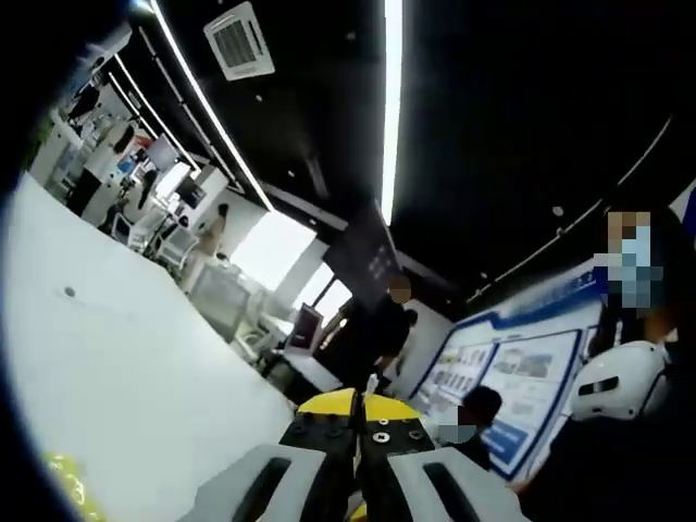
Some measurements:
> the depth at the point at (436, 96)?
It's about 51.5 in away.
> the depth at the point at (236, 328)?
It's about 57.5 in away.
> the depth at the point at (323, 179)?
It's about 135.1 in away.
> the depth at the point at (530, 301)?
It's about 82.5 in away.
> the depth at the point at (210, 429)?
It's about 12.8 in away.
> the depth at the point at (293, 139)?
It's about 108.7 in away.
